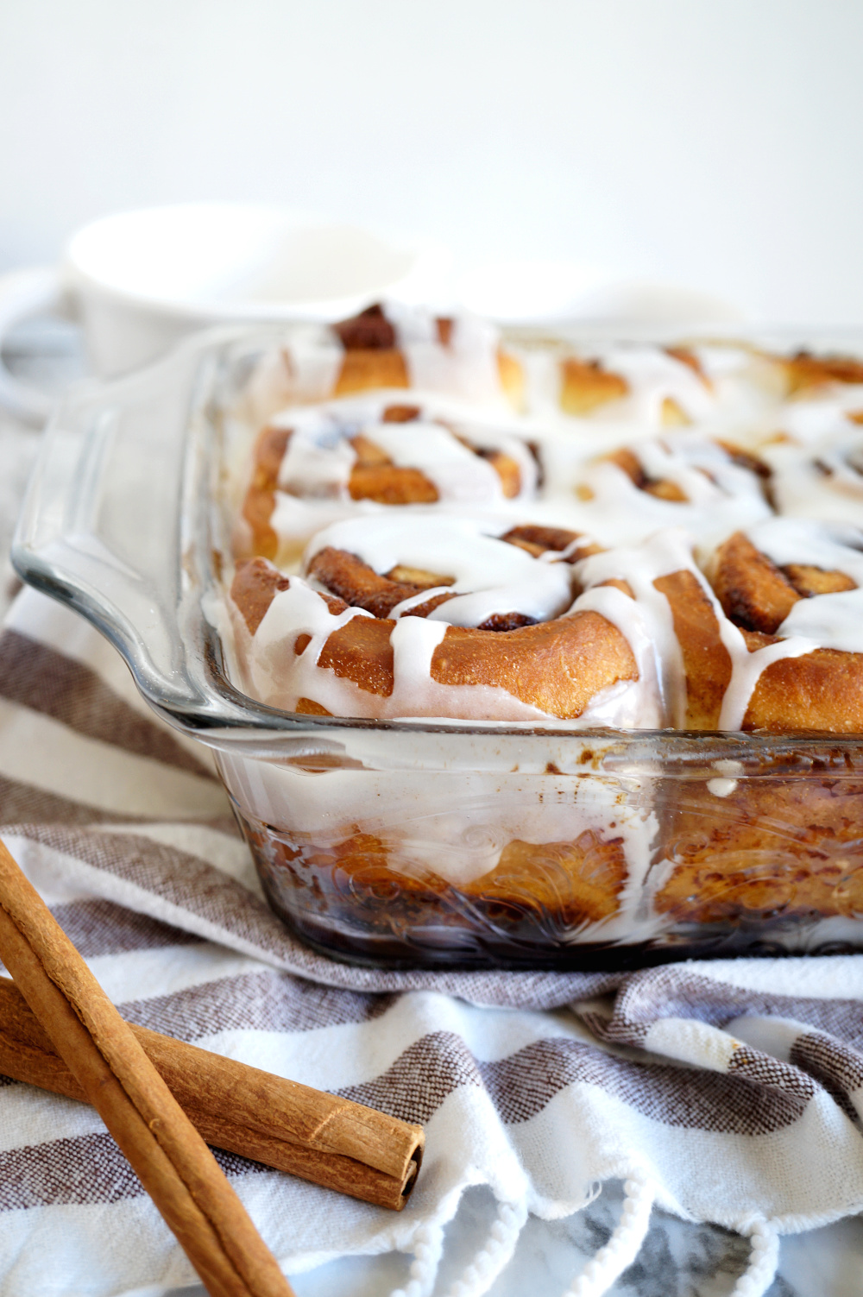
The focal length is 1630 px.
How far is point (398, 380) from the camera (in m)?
0.43
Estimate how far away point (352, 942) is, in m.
0.33
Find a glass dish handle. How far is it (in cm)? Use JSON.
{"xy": [125, 525], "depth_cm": 36.7}
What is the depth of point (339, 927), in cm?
32.8
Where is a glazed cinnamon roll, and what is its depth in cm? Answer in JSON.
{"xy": [437, 628], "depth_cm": 31.6}
